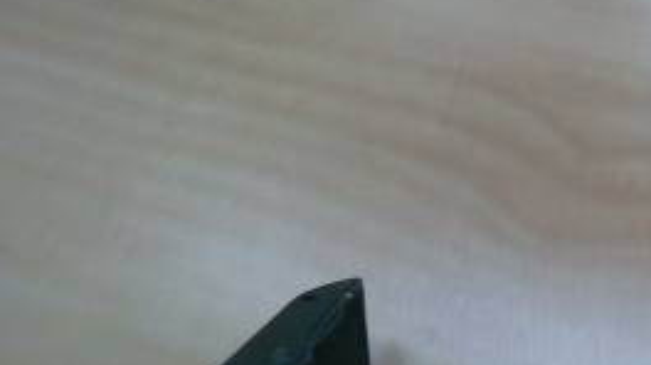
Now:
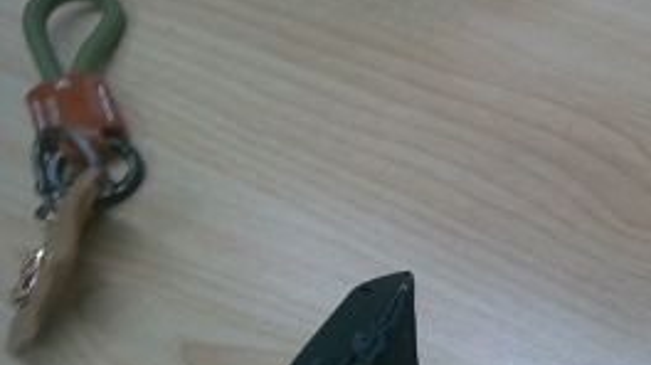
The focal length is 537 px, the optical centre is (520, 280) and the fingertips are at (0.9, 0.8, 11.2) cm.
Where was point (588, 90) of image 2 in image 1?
[470, 48]
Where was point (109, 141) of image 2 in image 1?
out of view
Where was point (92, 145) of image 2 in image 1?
out of view
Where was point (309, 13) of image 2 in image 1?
out of view
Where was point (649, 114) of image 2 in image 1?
[558, 74]
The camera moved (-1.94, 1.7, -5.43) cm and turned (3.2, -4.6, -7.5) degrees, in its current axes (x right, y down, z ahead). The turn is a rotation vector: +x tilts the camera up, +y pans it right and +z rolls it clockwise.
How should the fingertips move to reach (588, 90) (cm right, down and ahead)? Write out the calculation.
Same point in image 1: (470, 48)
Lens distortion: small
With the camera's turn undone = (470, 48) rotated by (-3.2, 4.6, 7.5) degrees = (542, 82)
Parallax in x = 542 - 588 = -46 px
Pixels from centre = 542 - 520 = 22 px
Depth = (focal length * move right - pixels from centre * move ahead) / parallax = (537 * (-1.94) - 22 * (-5.43)) / (-46) = (-1041.78 - (-119.46)) / (-46) = -922.32 / (-46) = 20.1 cm
Right of the camera = (x - centre x) * depth / focal length = (588 - 520) * 20.1 / 537 = 2.5 cm
Down from the camera = (y - centre y) * depth / focal length = (90 - 280) * 20.1 / 537 = -7.1 cm
From the fingertips = (right, down, depth) - fingertips = (2.5, -7.1, 20.1) - (0.9, 0.8, 11.2) = (1.6, -7.9, 8.9) cm
Between the fingers? no
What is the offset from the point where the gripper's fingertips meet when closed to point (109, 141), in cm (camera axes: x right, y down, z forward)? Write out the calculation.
Same point in image 1: out of view, so can't triangulate
Depth by eye ~ 18.5 cm
Right of the camera = (x - centre x) * depth / focal length = (109 - 520) * 18.5 / 537 = -14.2 cm
Down from the camera = (y - centre y) * depth / focal length = (141 - 280) * 18.5 / 537 = -4.8 cm
From the fingertips = (right, down, depth) - fingertips = (-14.2, -4.8, 18.5) - (0.9, 0.8, 11.2) = (-15.1, -5.6, 7.3) cm
Between the fingers? no
